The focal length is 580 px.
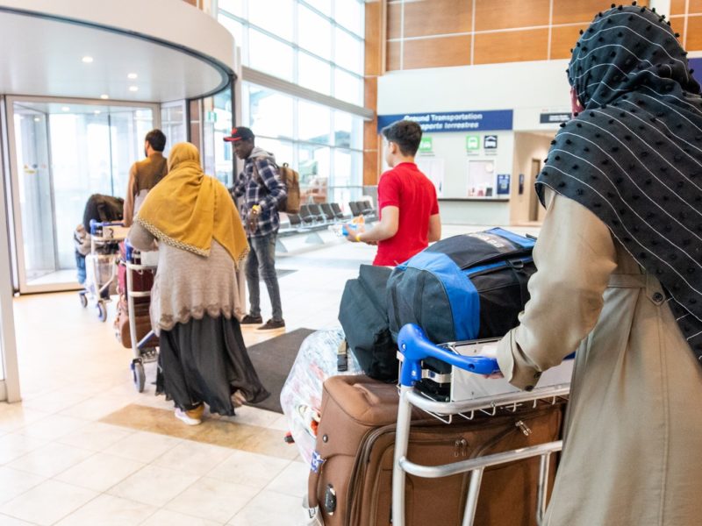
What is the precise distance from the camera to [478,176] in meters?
16.9

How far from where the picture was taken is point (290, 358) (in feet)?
14.3

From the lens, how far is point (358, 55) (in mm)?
17547

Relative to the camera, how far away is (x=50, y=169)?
730cm

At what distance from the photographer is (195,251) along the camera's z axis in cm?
298

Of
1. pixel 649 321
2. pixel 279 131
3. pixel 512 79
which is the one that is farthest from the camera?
pixel 512 79

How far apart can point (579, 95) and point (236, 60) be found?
15.9 ft

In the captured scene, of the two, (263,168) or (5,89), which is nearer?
(263,168)

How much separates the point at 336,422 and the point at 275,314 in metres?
3.79

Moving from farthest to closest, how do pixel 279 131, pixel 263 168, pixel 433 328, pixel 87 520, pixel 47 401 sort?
1. pixel 279 131
2. pixel 263 168
3. pixel 47 401
4. pixel 87 520
5. pixel 433 328

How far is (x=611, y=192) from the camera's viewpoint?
39.8 inches

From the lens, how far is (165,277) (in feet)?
9.84

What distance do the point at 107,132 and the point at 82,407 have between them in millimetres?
5087

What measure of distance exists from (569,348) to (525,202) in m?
18.6

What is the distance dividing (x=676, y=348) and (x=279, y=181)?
14.0 feet

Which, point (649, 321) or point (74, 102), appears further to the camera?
point (74, 102)

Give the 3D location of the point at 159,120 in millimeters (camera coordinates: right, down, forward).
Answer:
(-2416, -1797, 7371)

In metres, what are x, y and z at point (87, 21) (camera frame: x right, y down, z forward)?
(-1.78, -1.63, 3.94)

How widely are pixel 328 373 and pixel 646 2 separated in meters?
15.8

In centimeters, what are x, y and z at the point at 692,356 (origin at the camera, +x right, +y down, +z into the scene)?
(61, 17, 104)

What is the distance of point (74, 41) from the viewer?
4.56 m

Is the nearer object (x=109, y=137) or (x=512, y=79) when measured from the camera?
(x=109, y=137)

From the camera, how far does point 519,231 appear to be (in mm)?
14711
